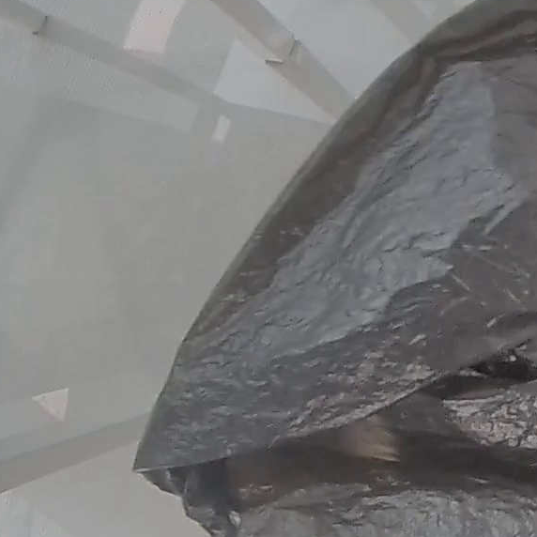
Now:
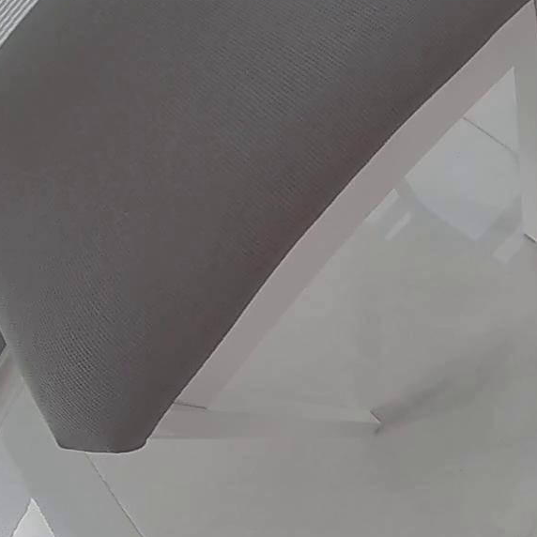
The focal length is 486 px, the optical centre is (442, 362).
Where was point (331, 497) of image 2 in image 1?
[176, 513]
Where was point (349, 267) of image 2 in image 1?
[86, 218]
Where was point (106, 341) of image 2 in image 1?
out of view
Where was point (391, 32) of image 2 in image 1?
out of view
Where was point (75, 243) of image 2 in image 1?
out of view
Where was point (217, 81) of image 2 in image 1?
out of view
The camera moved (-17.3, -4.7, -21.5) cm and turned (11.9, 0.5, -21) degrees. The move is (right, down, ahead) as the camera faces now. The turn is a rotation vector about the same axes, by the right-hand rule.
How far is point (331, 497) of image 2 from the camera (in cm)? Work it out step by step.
In image 1: (176, 513)
Lens distortion: too large to triangulate
Depth by eye ~ 61.3 cm
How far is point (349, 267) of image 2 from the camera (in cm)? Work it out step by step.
In image 1: (86, 218)
Lens distortion: too large to triangulate
Depth by eye ~ 65.3 cm
